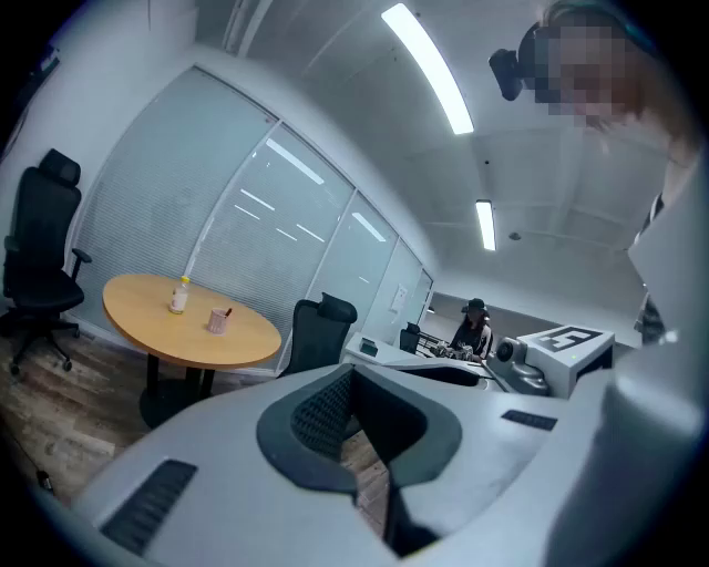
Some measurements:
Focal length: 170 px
1. What's the extra depth of the spot at pixel (428, 220) beyond the spot at pixel (268, 286)?
Relative to the spot at pixel (268, 286), the spot at pixel (428, 220) is further back by 1.61 metres.
2. Range to the spot at pixel (254, 290)?
The depth at the spot at pixel (254, 290) is 1.40 metres.
3. Range to the spot at pixel (361, 162)?
From where the picture was taken, the spot at pixel (361, 162) is about 1.83 metres away.
4. Say whether the spot at pixel (240, 156) sits closer to the lens than the spot at pixel (407, 157) does. True or false?
True
